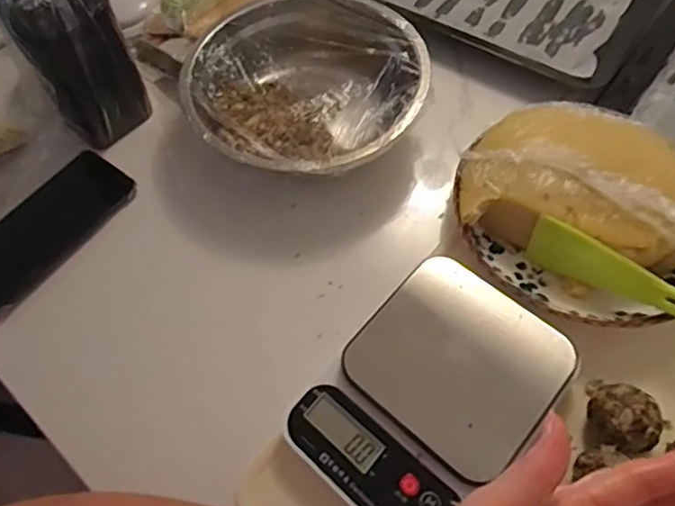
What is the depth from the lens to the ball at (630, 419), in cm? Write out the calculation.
Edge pixels: (585, 422), (666, 422)
Actual size across the view ≈ 5.3 cm
Size in the image = 666 - 585 = 81 px
Focal length ≈ 570 px
Depth = focal length · actual size / size in the image = 570 · 5.3 / 81 = 37.3 cm
